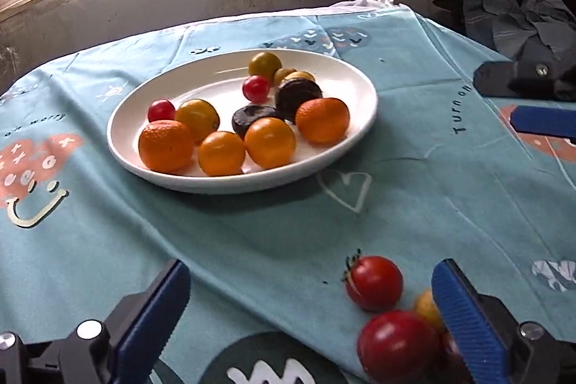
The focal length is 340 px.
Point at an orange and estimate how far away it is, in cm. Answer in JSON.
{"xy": [323, 120], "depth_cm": 26.3}
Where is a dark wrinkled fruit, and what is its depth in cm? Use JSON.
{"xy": [299, 90], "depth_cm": 28.7}
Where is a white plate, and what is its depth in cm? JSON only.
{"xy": [214, 78], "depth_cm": 38.0}
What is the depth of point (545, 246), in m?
0.189
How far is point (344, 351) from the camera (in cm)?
15.2
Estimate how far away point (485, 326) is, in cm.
7.4
